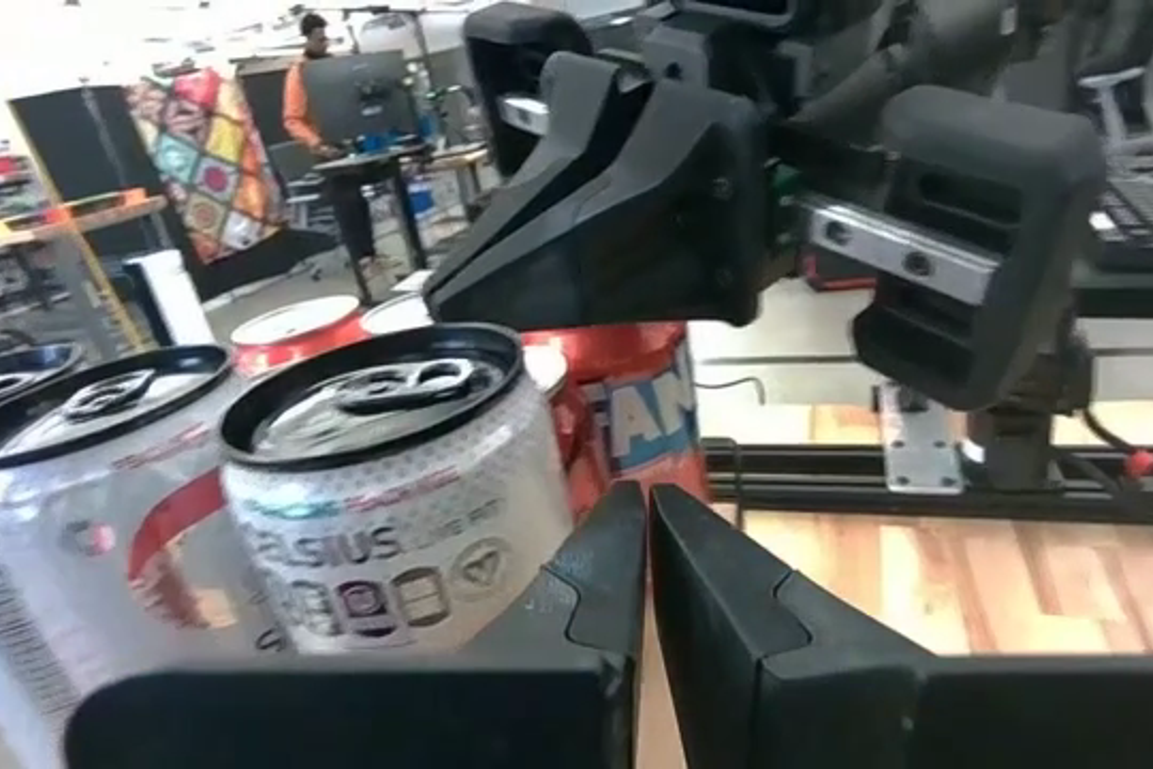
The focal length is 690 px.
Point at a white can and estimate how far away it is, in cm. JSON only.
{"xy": [393, 473], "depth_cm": 10.3}
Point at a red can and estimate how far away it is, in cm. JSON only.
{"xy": [308, 327], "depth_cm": 29.2}
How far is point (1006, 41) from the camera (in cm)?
21.7
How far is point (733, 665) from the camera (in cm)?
6.4
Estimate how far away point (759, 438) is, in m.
0.648
